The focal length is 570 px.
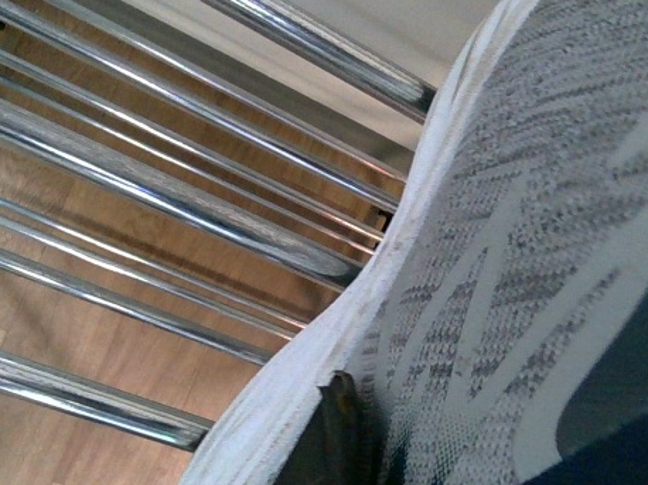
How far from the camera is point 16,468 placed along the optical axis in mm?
656

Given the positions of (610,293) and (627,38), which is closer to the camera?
(610,293)

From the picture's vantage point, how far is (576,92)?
10.2cm

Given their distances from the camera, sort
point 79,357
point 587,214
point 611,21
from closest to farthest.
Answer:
point 587,214 → point 611,21 → point 79,357

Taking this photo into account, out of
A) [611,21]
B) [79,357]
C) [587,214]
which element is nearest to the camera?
[587,214]

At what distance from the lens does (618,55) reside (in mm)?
101

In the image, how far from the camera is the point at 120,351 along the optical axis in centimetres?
69.1

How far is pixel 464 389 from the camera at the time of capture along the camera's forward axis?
0.077 metres

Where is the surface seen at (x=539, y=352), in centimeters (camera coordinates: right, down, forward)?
(2.8, 1.4, 7.3)

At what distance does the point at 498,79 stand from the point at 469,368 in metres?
0.071

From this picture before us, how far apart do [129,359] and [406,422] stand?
674mm

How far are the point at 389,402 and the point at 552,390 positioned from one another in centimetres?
2.6

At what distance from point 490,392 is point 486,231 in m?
0.032

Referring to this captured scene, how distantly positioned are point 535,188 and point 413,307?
0.029 m

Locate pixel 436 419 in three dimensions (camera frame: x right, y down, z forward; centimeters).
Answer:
(1.6, 2.5, 7.7)

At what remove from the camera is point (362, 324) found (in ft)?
0.389

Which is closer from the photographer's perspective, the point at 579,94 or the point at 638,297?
the point at 638,297

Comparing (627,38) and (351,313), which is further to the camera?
(351,313)

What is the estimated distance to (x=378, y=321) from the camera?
0.358 feet

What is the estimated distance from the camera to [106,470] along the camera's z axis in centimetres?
68.8

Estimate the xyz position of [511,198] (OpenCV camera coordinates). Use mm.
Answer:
(32, -8, 97)

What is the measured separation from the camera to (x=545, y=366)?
7.1cm
